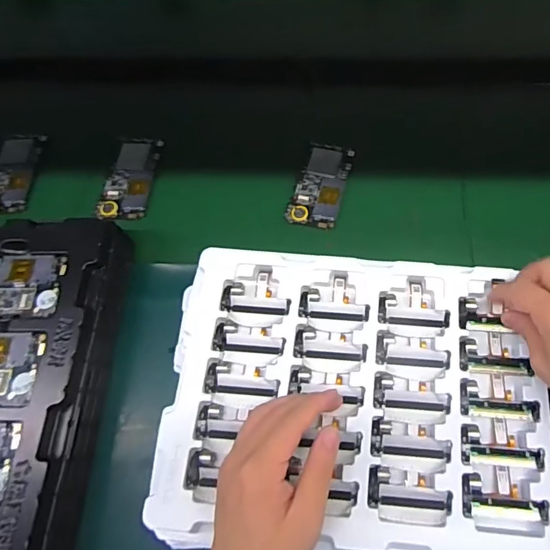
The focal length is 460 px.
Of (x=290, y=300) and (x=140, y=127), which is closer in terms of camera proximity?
(x=290, y=300)

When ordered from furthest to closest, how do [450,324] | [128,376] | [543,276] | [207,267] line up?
[128,376] > [207,267] > [450,324] > [543,276]

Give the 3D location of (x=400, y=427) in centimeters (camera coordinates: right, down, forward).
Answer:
(11.5, 13.4, 41.3)

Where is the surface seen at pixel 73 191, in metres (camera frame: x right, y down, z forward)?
(-0.257, -0.115, 0.645)

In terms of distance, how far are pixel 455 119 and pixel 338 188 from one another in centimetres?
22.3

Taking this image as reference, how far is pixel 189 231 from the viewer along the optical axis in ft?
1.92

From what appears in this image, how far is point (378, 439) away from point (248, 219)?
0.30m

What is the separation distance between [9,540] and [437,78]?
0.70 metres

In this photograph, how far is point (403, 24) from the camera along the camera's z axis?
61.2cm

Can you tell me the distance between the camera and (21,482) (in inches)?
18.40

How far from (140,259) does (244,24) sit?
417 millimetres

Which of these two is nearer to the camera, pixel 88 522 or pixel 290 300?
pixel 290 300

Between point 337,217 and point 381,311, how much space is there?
6.74 inches

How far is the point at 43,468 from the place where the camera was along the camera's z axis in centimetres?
46.9

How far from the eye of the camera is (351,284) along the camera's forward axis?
1.494 feet

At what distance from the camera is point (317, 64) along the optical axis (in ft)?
2.11

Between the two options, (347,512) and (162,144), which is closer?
(347,512)

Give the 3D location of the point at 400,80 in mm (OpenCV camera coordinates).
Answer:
(189, -292, 633)

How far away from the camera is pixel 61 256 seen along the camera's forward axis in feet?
1.75

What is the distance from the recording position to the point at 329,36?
2.122 ft

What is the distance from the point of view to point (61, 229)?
1.720 feet

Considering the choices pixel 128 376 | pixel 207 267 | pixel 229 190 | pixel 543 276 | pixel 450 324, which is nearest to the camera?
pixel 543 276

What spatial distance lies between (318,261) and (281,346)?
9.0 centimetres
